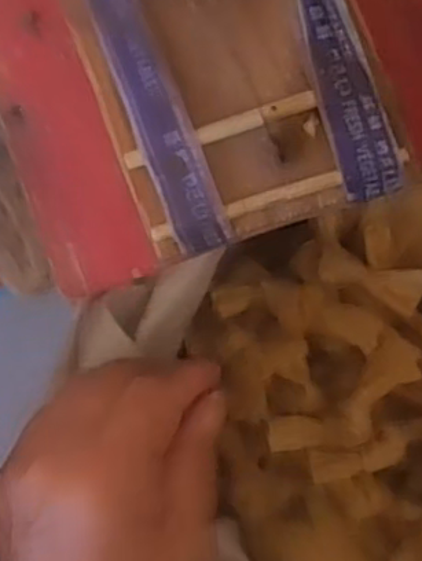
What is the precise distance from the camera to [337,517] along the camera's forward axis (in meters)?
0.394

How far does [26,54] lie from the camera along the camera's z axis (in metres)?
0.274

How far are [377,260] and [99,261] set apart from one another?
0.518ft

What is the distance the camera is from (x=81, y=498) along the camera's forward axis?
0.936 feet

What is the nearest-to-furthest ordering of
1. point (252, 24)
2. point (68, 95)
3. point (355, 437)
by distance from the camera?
point (252, 24) < point (68, 95) < point (355, 437)

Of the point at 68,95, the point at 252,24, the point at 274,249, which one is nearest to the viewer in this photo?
the point at 252,24

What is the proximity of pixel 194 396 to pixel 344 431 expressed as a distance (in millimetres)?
97

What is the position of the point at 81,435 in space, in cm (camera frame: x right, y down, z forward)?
(-4.6, 5.4, 29.7)

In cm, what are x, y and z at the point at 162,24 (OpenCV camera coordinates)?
(-1.5, -8.0, 24.4)

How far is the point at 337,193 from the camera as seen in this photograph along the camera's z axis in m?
0.249

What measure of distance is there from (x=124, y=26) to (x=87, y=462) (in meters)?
0.149

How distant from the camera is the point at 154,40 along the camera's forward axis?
0.804 ft

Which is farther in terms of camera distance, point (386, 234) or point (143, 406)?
point (386, 234)

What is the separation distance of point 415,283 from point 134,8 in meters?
0.203

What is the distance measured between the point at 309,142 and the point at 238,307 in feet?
0.534

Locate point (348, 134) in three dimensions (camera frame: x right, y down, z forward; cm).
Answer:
(4.1, -4.4, 23.9)

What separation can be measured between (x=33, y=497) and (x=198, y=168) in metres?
0.134

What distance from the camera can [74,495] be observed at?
28.7 cm

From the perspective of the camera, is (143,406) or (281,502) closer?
(143,406)

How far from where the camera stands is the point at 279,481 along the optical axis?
412 mm

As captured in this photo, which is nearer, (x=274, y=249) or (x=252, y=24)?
(x=252, y=24)

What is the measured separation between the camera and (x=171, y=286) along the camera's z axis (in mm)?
372

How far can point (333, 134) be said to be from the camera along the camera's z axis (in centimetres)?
23.9
